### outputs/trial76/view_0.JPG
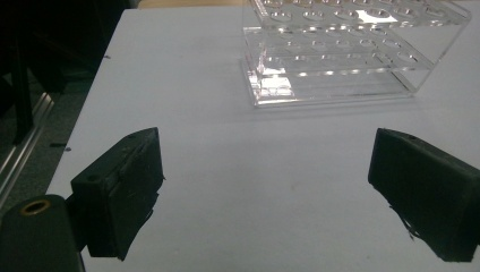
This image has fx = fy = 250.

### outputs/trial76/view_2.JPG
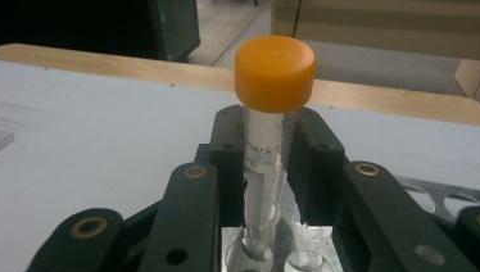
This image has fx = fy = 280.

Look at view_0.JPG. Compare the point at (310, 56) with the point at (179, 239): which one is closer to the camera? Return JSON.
{"value": "point at (179, 239)"}

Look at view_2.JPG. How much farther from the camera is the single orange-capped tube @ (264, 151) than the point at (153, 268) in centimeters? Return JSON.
{"value_cm": 3.8}

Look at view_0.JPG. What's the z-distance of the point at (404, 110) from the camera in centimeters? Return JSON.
{"value_cm": 21.5}

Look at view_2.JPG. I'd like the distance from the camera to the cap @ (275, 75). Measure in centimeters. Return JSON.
{"value_cm": 6.3}

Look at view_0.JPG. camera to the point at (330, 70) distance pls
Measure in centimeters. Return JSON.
{"value_cm": 19.8}

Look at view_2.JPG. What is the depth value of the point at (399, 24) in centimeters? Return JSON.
{"value_cm": 123.5}

